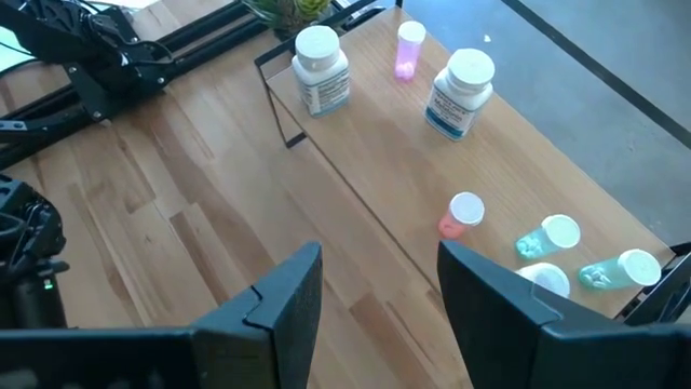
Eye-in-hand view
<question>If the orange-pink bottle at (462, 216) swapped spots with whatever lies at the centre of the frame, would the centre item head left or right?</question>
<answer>right</answer>
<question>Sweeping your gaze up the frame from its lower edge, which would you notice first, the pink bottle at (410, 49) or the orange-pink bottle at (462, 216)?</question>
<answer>the orange-pink bottle</answer>
